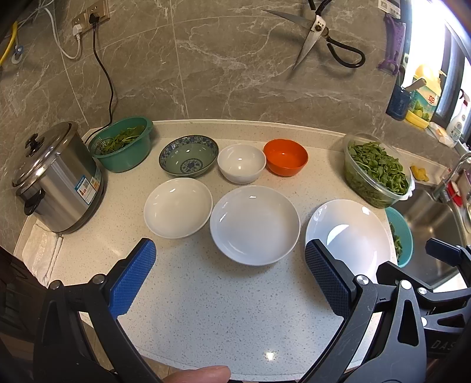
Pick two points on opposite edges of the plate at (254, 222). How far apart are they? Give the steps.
True size ≈ 17.6 cm
Edges: (210, 225), (300, 225)
Apparent size = 300 - 210 = 90 px
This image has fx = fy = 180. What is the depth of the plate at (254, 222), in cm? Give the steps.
Distance from the camera = focal length × true size / apparent size = 180 × 17.6 / 90 = 35.2 cm
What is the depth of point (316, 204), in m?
0.39
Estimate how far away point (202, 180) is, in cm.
44.8
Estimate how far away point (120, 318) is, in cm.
24.0
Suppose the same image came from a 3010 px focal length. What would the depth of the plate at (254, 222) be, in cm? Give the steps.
Distance from the camera = focal length × true size / apparent size = 3010 × 17.6 / 90 = 588.6 cm
